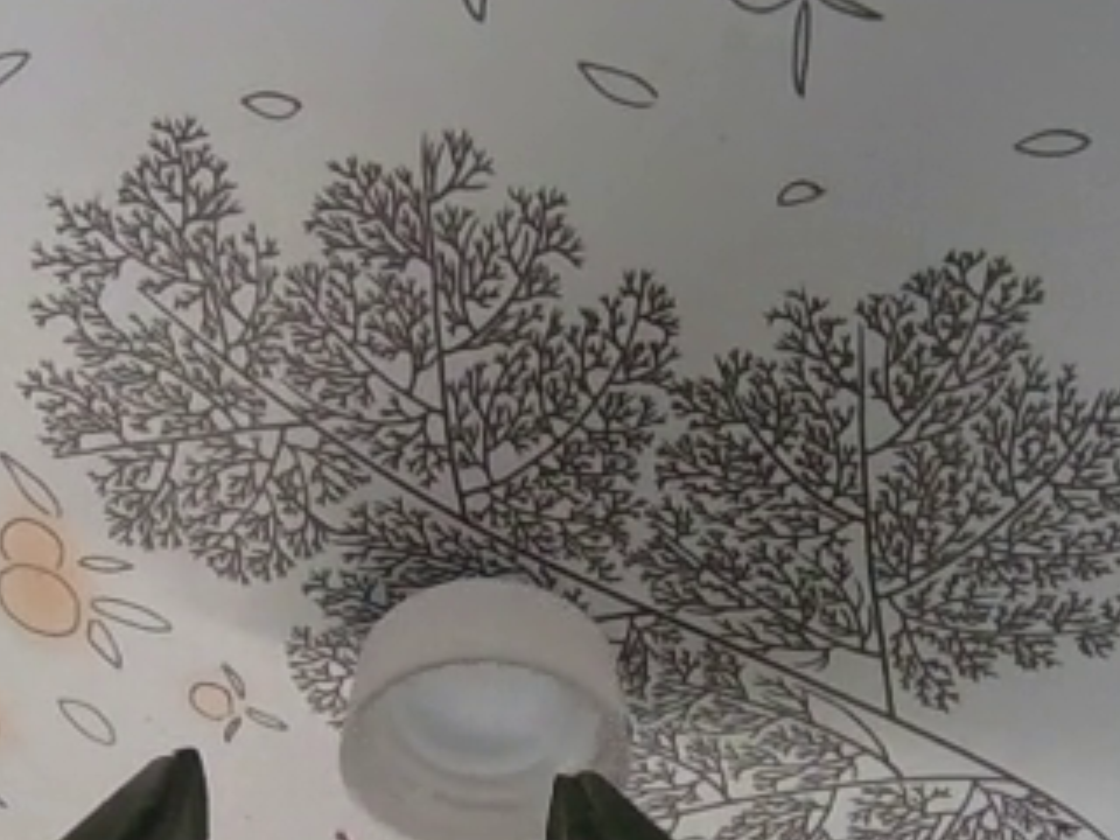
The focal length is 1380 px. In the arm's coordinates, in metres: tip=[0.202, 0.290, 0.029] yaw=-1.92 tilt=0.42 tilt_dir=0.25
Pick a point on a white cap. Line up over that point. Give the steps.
White cap: pixel (481, 708)
Spot straight below the gripper: (400, 734)
Gap right in the picture ~ 0.009 m
Gap up in the picture ~ 0.004 m
Picture right, in the arm's axes = (cos(yaw), sin(yaw)) = (cos(-1.92), sin(-1.92)) = (-0.342, -0.940)
Picture up, in the arm's axes = (-sin(yaw), cos(yaw)) = (0.940, -0.342)
Move = gap right * picture right + gap up * picture up = 0.009 * (-0.342, -0.940) + 0.004 * (0.940, -0.342) = (0.001, -0.010) m
Target = tip + move = (0.202, 0.290) + (0.001, -0.010) = (0.203, 0.280) m
Distance to move = sqrt(0.001**2 + (-0.010)**2) = 0.010 m
Lined up before the move (within 0.02 m)? 0.010 < 0.02, so yes
